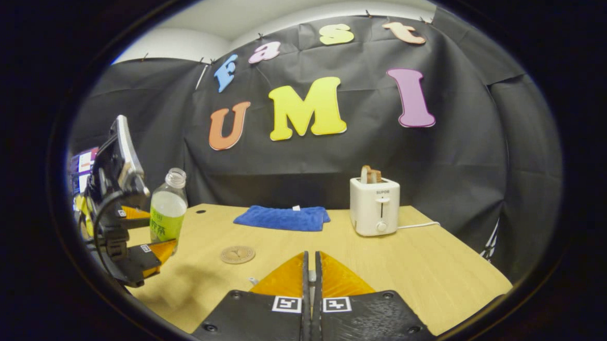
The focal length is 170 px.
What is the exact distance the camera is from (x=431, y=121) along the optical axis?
20.48 inches

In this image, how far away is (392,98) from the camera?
1.886ft

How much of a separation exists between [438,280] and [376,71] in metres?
0.86

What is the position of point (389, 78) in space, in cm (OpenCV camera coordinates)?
(35.8, -47.3, 57.5)

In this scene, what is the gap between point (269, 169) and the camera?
0.80m

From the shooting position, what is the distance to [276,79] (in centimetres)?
81.9

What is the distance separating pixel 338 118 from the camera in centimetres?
68.1

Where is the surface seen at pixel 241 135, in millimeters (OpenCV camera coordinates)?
(-336, -226, 872)

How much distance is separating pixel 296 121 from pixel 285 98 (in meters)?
0.17

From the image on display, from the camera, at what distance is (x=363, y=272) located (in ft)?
0.84

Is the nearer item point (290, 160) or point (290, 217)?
point (290, 217)

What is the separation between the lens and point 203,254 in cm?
33.5

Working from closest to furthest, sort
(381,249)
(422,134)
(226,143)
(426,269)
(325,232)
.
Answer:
1. (426,269)
2. (381,249)
3. (325,232)
4. (422,134)
5. (226,143)

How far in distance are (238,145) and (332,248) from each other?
758 millimetres

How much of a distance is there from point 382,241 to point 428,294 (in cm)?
24.0

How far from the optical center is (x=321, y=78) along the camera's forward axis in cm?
70.9

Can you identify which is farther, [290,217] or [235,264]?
[290,217]

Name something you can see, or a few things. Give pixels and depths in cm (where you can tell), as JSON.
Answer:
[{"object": "bottle", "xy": [168, 212]}, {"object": "coaster", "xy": [237, 254], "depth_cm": 34.3}]
